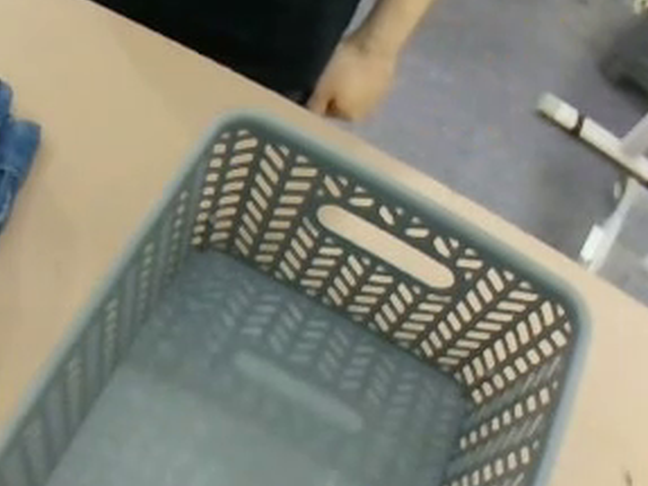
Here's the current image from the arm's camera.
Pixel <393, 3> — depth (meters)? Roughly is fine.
~0.71 meters
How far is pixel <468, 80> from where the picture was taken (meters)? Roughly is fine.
~1.76 meters
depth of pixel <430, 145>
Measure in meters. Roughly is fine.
~1.63 meters
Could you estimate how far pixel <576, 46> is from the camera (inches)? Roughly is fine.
~76 inches
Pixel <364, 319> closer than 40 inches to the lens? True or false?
true
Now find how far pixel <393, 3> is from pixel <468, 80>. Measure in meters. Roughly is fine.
~1.09 meters
